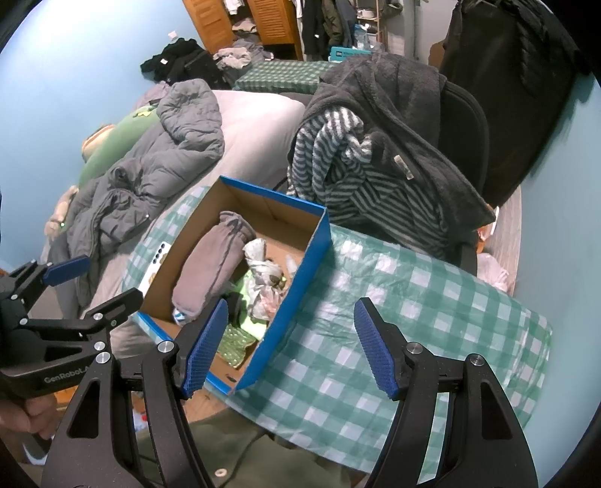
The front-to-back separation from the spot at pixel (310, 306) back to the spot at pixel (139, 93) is ninety-eight centimetres.
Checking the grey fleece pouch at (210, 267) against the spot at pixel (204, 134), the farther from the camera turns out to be the spot at pixel (204, 134).
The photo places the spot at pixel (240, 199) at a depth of forty-seven centimetres.
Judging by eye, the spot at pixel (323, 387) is thirty-three centimetres from the camera.
